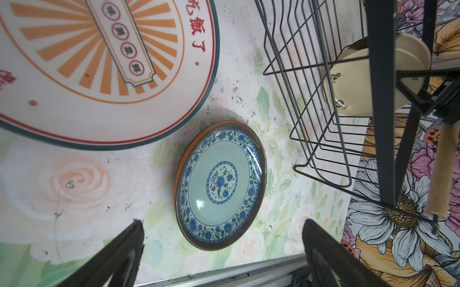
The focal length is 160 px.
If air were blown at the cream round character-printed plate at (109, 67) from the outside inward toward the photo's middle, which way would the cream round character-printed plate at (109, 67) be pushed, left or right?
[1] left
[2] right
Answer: [2]
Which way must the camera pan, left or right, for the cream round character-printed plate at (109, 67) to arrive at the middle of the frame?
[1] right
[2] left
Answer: [2]
